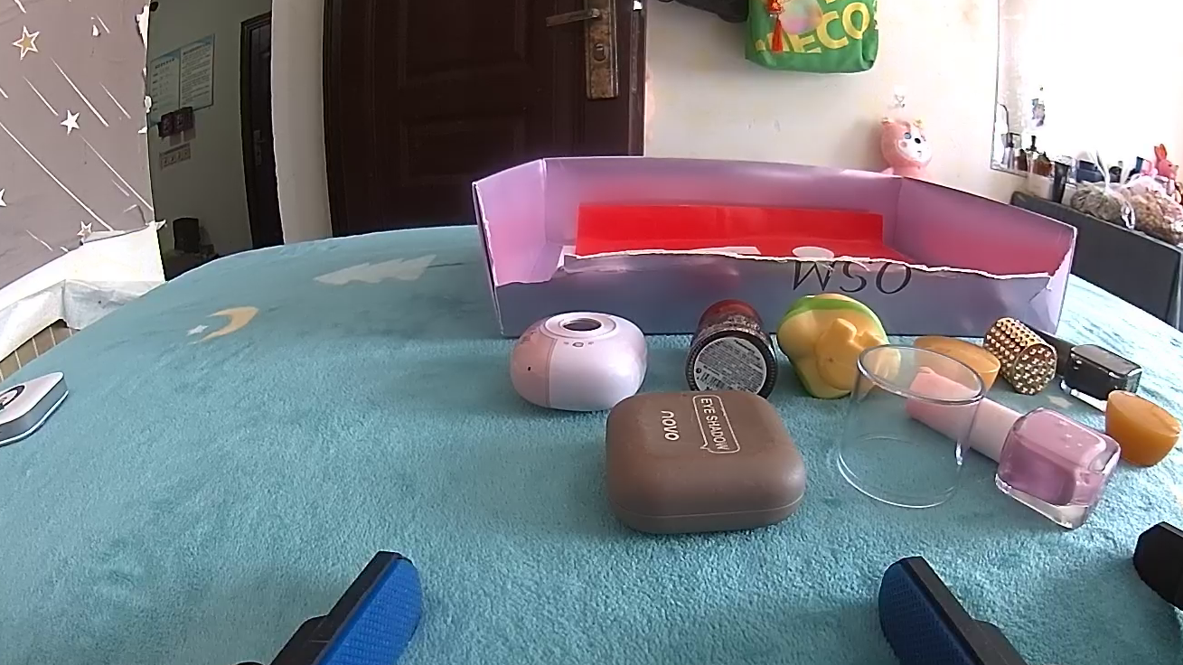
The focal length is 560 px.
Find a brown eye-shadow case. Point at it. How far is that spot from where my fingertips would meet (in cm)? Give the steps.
Where the fingertips would meet: at (645, 547), depth ≈ 13.1 cm
Brown eye-shadow case: at (702, 463), depth ≈ 12.4 cm
Ahead = object depth - fingertip depth = 12.4 - 13.1 = -0.7 cm
Right of the fingertips ≈ 1.3 cm
Down from the fingertips ≈ -2.1 cm
Total distance = √(ahead² + right² + down²) = √((-0.7)² + 1.3² + (-2.1)²) = 2.6 cm
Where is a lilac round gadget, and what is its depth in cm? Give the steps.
Pixel: (577, 360)
Opposite edges: (510, 358), (646, 364)
Size in pixels = √((646 - 510)² + (364 - 358)²) = 136 px
Real size ≈ 4.4 cm
Distance = focal length · real size / size in pixels = 560 · 4.4 / 136 = 18.1 cm
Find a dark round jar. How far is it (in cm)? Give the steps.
Pixel: (731, 360)
Opposite edges: (690, 342), (774, 351)
Size in pixels = √((774 - 690)² + (351 - 342)²) = 84 px
Real size ≈ 2.7 cm
Distance = focal length · real size / size in pixels = 560 · 2.7 / 84 = 18.0 cm
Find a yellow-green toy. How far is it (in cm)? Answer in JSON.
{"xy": [833, 343], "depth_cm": 17.5}
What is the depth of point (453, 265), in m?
0.361
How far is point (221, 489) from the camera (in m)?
0.133
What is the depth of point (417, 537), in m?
0.124
